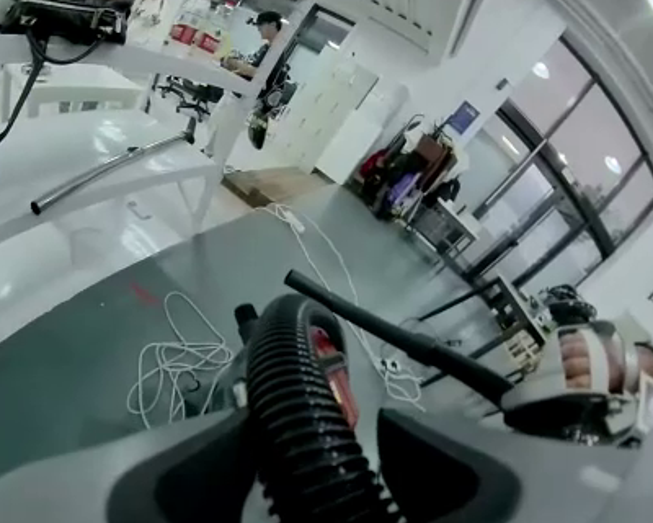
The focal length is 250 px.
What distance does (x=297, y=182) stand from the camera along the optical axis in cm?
303.9

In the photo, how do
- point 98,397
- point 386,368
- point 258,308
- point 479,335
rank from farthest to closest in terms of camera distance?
point 479,335 → point 386,368 → point 258,308 → point 98,397

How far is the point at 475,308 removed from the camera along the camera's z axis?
359.9 centimetres

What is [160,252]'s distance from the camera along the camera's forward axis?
3.127 ft

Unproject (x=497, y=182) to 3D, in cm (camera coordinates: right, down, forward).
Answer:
(290.6, -140.9, 374.3)

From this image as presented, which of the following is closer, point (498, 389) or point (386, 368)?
point (498, 389)

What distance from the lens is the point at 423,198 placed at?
153.16 inches

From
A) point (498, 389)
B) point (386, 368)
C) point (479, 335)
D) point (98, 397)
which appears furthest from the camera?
point (479, 335)

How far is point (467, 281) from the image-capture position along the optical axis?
433.4cm

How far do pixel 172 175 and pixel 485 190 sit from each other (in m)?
4.575

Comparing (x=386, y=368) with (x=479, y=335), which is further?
(x=479, y=335)

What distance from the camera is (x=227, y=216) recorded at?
195.8cm

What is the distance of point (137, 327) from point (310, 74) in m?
4.109

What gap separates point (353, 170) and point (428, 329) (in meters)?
2.670

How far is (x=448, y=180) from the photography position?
361.2 centimetres

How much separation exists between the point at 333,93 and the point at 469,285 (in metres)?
3.999

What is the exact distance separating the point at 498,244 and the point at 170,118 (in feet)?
18.652

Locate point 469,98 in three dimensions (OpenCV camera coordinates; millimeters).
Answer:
(2196, -2546, 3229)

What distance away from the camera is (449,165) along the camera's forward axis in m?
3.424

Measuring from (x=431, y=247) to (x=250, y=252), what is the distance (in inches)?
144.38

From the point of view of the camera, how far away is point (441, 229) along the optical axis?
4.053m

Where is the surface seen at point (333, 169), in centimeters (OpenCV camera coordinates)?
(12.0, -143.3, 375.1)

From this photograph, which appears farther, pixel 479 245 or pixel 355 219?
pixel 479 245
